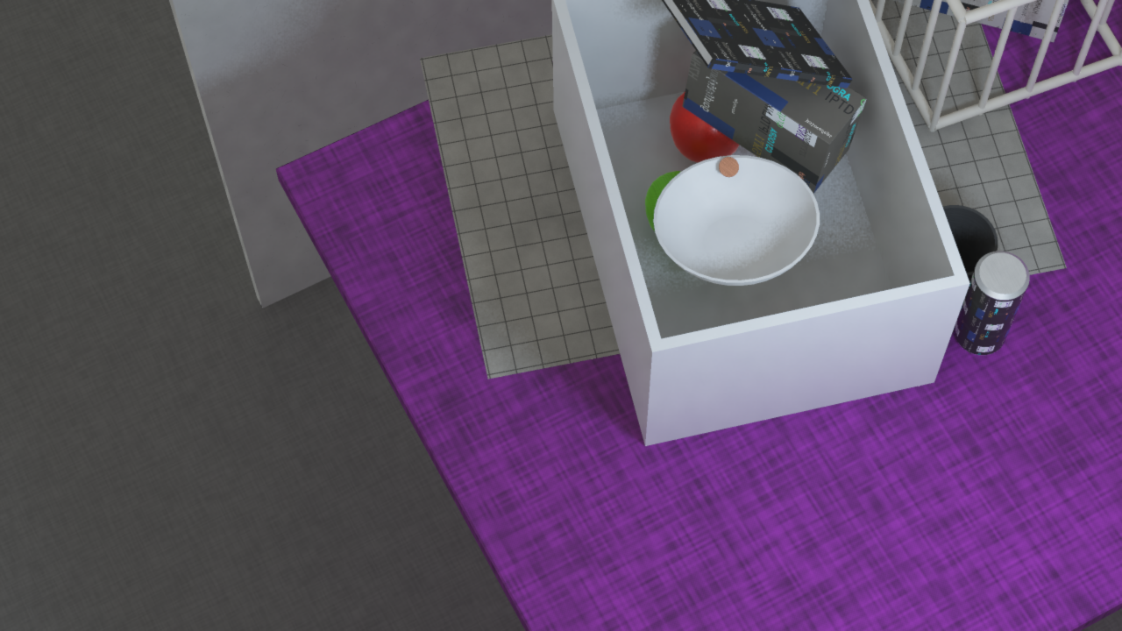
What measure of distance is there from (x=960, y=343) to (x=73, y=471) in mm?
1347

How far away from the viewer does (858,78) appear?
7.153 ft

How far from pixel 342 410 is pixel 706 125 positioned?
972 millimetres

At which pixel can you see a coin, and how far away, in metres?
(728, 166), 2.127 metres

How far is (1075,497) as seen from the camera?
6.982ft

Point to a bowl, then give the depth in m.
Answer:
[736, 221], 2.128 m

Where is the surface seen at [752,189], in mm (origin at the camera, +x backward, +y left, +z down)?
(-2137, -189, -124)

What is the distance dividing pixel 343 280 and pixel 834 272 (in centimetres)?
50.6

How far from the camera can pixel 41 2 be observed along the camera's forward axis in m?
3.323

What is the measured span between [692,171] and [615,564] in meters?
0.391

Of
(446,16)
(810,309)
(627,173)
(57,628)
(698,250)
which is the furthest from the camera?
(57,628)

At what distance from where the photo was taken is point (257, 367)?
3050 mm

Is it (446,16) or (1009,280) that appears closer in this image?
(1009,280)

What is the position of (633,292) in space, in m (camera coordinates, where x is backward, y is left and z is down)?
(-1.998, -0.067, -0.021)

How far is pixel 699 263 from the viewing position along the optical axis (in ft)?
6.881

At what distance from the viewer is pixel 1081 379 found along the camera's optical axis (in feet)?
7.165

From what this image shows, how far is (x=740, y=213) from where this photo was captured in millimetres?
2134

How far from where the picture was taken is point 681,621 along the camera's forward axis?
81.68 inches

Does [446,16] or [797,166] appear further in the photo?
[446,16]
